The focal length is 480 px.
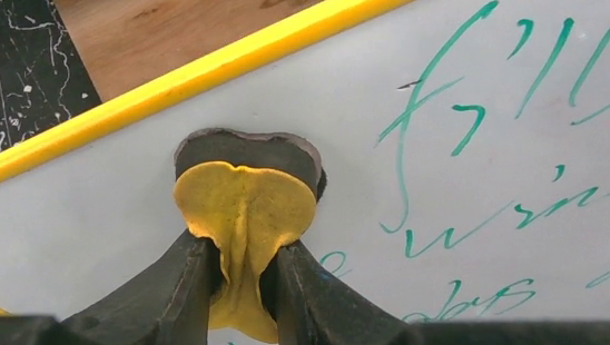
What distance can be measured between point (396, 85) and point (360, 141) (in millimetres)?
19

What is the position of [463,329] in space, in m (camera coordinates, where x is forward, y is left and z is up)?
(0.035, -0.011, -0.011)

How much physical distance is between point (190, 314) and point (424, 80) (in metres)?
0.076

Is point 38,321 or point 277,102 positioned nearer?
point 38,321

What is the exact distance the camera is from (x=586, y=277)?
0.678ft

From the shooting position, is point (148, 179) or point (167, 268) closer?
point (167, 268)

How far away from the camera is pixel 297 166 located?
12.1 cm

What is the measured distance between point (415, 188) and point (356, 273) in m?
0.049

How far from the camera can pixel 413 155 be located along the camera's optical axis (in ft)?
0.455

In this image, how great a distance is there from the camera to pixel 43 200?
0.130m

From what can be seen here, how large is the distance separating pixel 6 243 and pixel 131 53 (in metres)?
0.270

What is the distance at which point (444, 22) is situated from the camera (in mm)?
107

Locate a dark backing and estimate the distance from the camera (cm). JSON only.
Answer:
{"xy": [247, 149], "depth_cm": 12.0}

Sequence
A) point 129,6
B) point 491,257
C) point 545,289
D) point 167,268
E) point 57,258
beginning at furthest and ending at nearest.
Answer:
point 129,6
point 545,289
point 491,257
point 57,258
point 167,268

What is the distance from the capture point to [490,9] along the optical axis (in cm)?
10.6

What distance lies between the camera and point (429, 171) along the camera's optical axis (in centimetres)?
14.6

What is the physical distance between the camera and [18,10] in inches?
15.34

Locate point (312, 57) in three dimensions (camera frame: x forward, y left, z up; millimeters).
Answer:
(109, -1, 26)
